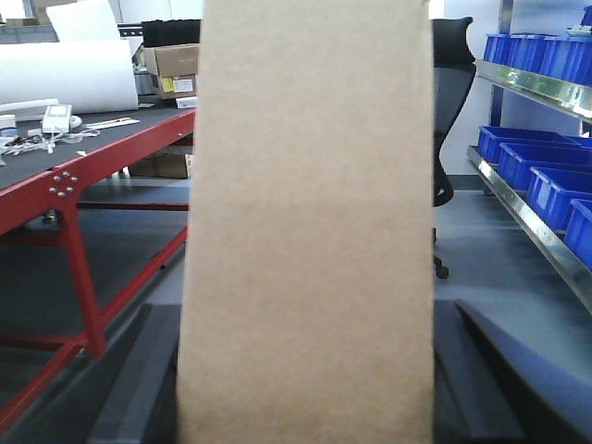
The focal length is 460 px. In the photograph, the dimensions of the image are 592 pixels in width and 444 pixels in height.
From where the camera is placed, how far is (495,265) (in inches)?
91.62

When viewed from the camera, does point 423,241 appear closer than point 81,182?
Yes

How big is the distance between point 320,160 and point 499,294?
2244 mm

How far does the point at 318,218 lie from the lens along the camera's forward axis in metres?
0.08

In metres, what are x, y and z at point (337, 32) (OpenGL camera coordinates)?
(0.008, 0.033, -0.087)

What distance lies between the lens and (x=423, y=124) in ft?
0.28

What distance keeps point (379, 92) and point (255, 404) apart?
0.06 meters

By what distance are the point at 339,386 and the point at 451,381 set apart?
1.9cm

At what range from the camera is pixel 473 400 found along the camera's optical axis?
73mm

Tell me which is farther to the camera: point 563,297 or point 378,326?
point 563,297

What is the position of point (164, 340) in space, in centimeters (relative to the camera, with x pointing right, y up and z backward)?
(-2.5, -2.6, -8.8)

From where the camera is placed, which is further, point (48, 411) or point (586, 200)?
point (586, 200)

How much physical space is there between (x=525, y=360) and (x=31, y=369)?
200.2cm

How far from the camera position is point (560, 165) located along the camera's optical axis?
212.9cm

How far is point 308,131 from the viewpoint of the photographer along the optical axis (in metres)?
0.08

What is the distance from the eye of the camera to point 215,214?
0.08m

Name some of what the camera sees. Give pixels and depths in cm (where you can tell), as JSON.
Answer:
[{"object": "shelf lip", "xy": [541, 236]}, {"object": "tan cardboard box", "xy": [310, 223], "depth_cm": 8.4}]

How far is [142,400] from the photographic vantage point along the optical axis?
0.241 ft
